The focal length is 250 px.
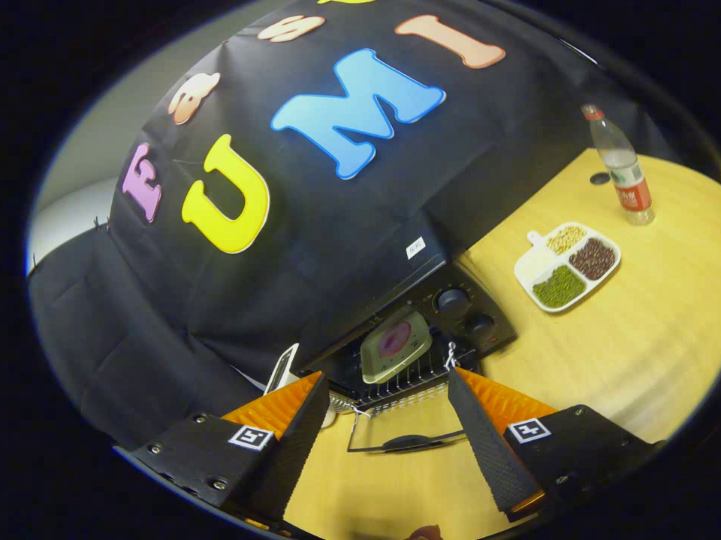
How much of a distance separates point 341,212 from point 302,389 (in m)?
0.49

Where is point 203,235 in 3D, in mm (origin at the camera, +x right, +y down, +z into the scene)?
(-502, -124, 638)

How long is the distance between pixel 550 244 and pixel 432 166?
304mm

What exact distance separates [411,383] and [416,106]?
585 millimetres

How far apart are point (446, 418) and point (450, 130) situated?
0.59 m

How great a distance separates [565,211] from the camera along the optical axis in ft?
1.07

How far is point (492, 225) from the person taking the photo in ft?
1.65

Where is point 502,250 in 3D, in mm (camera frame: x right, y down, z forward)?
(291, -47, 435)

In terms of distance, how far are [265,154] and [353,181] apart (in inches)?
9.54

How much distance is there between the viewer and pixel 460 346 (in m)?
0.28

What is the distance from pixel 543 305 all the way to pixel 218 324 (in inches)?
37.22

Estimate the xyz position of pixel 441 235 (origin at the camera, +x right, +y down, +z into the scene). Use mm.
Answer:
(109, -55, 312)

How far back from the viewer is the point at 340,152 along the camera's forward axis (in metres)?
0.47

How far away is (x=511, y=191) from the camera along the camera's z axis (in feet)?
1.48

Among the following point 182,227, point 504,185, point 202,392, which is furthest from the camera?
point 202,392

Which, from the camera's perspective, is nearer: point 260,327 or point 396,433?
point 396,433

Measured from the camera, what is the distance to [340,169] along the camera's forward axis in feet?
1.62

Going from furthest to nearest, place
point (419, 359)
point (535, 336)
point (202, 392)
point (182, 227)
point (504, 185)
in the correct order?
point (202, 392), point (182, 227), point (504, 185), point (419, 359), point (535, 336)

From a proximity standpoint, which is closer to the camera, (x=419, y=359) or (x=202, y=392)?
(x=419, y=359)

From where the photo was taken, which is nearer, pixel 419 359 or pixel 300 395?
pixel 300 395

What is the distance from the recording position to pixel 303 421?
9.1 centimetres

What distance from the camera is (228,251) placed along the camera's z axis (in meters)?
0.64

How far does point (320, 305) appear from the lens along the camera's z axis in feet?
2.28
